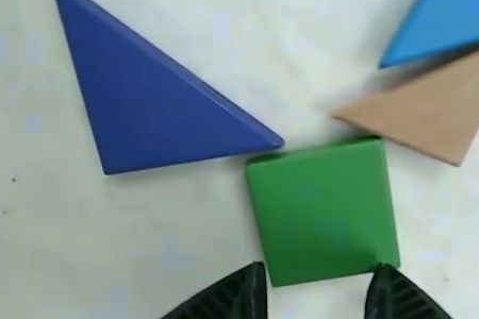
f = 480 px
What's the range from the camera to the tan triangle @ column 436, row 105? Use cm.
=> About 11 cm.
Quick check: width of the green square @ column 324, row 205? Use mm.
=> About 35 mm.
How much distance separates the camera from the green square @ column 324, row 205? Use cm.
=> About 12 cm.
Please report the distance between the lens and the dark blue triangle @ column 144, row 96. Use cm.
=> About 12 cm.
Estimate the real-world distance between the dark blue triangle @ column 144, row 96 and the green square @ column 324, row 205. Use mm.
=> About 52 mm.
